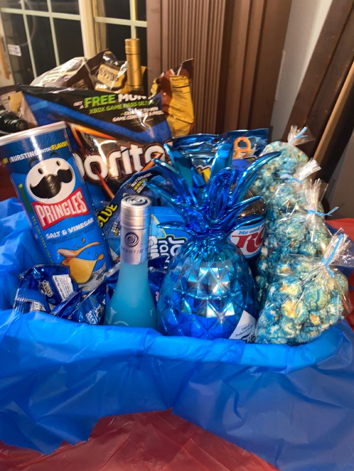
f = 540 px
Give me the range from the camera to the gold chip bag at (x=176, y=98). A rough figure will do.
76 centimetres
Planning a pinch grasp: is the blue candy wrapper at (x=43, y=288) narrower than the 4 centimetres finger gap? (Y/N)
N
